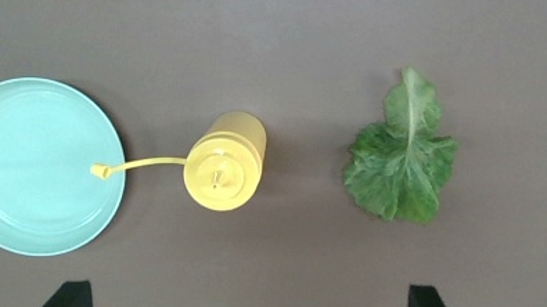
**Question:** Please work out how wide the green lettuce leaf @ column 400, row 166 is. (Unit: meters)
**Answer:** The green lettuce leaf @ column 400, row 166: about 0.107 m.

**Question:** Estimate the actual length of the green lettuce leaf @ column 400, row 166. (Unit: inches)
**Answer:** I'd say 6.1 in.

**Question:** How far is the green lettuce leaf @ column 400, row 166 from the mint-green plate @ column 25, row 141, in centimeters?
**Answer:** Roughly 41.6 cm.

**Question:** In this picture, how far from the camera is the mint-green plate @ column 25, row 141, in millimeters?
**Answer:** Roughly 593 mm from the viewpoint.

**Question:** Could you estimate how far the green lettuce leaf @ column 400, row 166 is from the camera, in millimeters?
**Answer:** Maybe 586 mm.

